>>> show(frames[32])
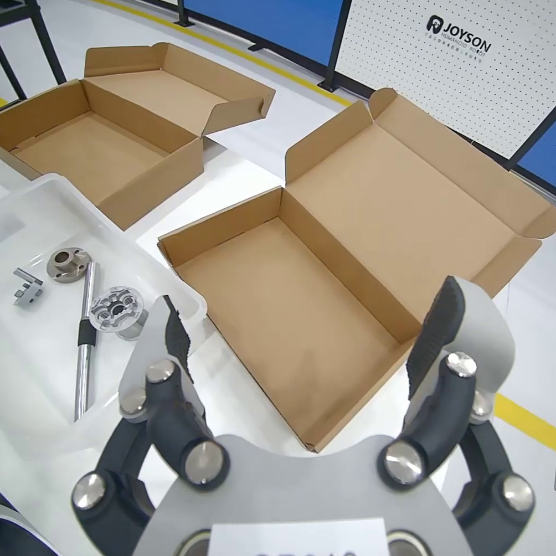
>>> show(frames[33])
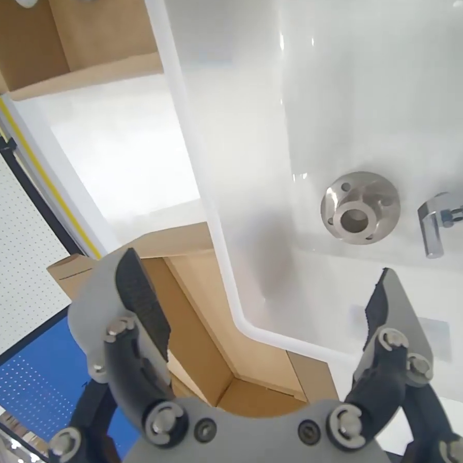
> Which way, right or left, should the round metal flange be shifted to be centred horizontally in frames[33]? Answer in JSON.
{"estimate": "left"}
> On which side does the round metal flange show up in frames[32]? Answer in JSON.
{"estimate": "left"}
